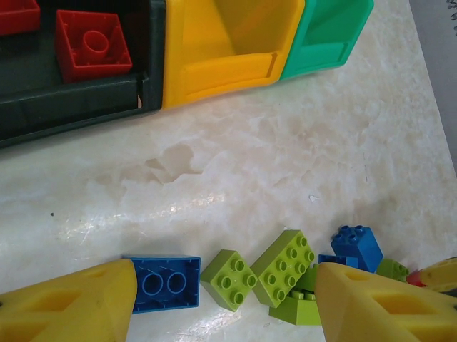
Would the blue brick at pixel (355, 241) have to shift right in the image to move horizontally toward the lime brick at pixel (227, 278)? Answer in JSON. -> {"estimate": "no"}
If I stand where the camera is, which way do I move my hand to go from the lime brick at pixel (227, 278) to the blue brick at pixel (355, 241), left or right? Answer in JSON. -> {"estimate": "right"}
